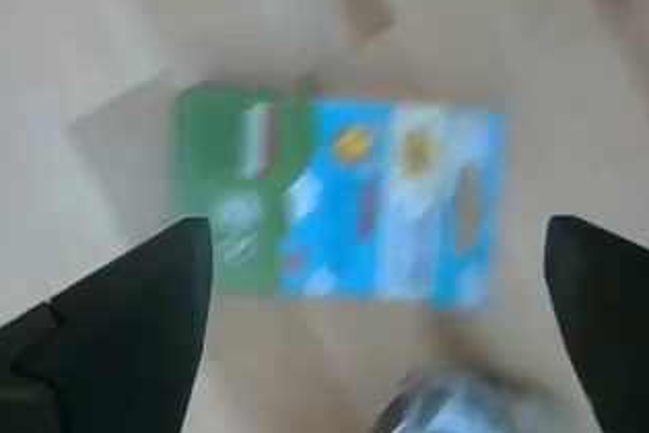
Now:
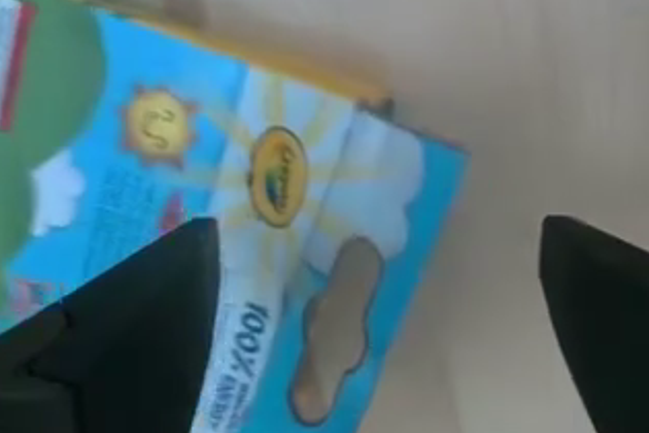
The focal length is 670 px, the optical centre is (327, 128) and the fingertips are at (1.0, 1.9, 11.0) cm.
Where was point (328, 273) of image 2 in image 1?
[456, 184]
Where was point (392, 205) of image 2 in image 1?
[480, 143]
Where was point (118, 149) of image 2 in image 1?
[335, 163]
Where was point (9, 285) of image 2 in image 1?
[285, 256]
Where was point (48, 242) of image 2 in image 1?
[305, 223]
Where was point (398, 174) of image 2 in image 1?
[480, 129]
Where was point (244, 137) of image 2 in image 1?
[400, 136]
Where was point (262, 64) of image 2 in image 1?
[394, 101]
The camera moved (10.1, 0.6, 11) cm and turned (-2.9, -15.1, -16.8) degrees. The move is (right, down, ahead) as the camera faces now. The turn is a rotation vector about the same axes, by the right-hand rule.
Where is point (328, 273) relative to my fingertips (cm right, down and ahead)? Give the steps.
In image 1: (456, 184)
Lens distortion: small
Without the rotation = (456, 184) rotated by (2.9, 15.1, 16.8) degrees = (630, 219)
Parallax in x = 630 - 328 = 302 px
Pixels from centre = 630 - 327 = 303 px
Depth = (focal length * move right - pixels from centre * move ahead) / parallax = (670 * 10.1 - 303 * 11) / 302 = (6767 - 3333) / 302 = 3434 / 302 = 11.4 cm
Right of the camera = (x - centre x) * depth / focal length = (328 - 327) * 11.4 / 670 = 0.0 cm
Down from the camera = (y - centre y) * depth / focal length = (273 - 128) * 11.4 / 670 = 2.5 cm
Offset = (right, down, depth) - fingertips = (0.0, 2.5, 11.4) - (1.0, 1.9, 11.0) = (-1.0, 0.6, 0.4) cm
Between the fingers? yes
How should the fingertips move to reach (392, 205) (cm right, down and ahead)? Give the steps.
In image 1: (480, 143)
Lens distortion: small
Without the rotation = (480, 143) rotated by (2.9, 15.1, 16.8) degrees = (672, 185)
Parallax in x = 672 - 392 = 280 px
Pixels from centre = 672 - 327 = 345 px
Depth = (focal length * move right - pixels from centre * move ahead) / parallax = (670 * 10.1 - 345 * 11) / 280 = (6767 - 3795) / 280 = 2972 / 280 = 10.6 cm
Right of the camera = (x - centre x) * depth / focal length = (392 - 327) * 10.6 / 670 = 1.0 cm
Down from the camera = (y - centre y) * depth / focal length = (205 - 128) * 10.6 / 670 = 1.2 cm
Offset = (right, down, depth) - fingertips = (1.0, 1.2, 10.6) - (1.0, 1.9, 11.0) = (0.0, -0.7, -0.4) cm
Between the fingers? yes
